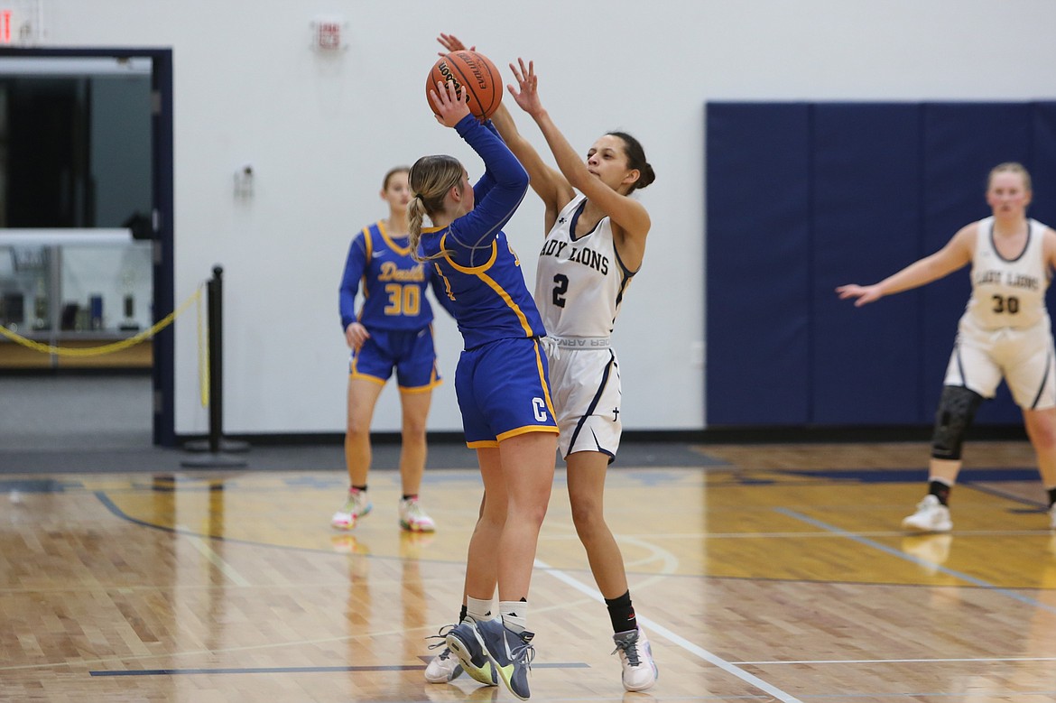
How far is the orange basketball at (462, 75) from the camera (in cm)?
818.0
